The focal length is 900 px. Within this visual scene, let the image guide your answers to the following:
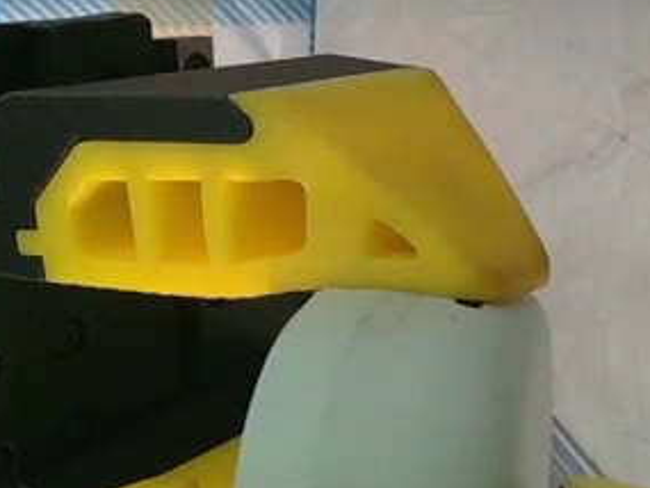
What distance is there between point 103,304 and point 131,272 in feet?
0.135

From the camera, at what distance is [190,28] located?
766mm

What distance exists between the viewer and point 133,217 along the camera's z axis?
0.119 meters

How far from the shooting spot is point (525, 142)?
1.423 ft

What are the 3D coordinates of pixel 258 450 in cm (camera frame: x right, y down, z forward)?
(-0.7, 2.1, 9.4)

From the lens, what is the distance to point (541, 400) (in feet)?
0.319

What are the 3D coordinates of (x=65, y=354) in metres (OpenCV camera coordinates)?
(-0.043, 0.018, 0.151)

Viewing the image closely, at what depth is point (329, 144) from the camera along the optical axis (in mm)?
100

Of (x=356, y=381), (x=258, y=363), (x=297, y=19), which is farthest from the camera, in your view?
(x=297, y=19)

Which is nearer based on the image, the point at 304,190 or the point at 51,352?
the point at 304,190

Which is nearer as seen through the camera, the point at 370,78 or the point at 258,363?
the point at 370,78

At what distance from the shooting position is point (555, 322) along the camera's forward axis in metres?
0.427

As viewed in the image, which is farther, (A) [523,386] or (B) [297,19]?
(B) [297,19]

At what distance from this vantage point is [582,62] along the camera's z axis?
0.378m

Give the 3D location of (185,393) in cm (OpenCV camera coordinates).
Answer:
(-2.5, 2.7, 16.9)

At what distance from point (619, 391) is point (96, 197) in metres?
0.314

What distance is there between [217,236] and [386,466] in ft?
0.120

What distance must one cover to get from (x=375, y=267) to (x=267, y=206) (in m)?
0.016

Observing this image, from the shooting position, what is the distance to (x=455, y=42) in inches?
19.46

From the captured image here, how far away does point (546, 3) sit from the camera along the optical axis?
40.0 cm

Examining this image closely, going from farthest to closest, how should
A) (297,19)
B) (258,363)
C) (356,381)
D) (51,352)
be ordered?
(297,19) → (258,363) → (51,352) → (356,381)

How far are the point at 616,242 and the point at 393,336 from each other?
299mm

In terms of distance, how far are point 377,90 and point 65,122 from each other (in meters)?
0.040
